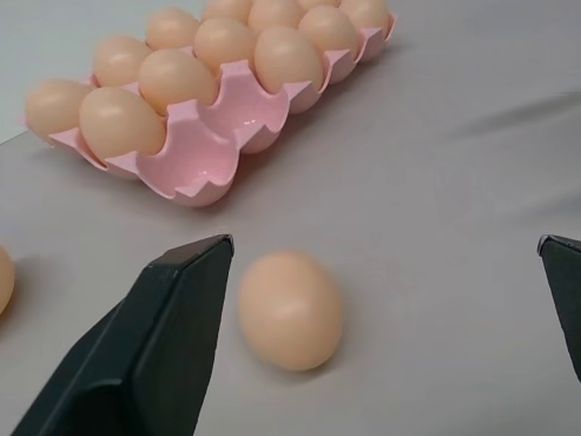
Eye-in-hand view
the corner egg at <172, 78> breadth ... 3.9 cm.
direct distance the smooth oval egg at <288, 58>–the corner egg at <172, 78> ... 6.5 cm.
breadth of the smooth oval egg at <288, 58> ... 3.8 cm.
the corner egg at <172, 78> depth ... 25.5 cm.
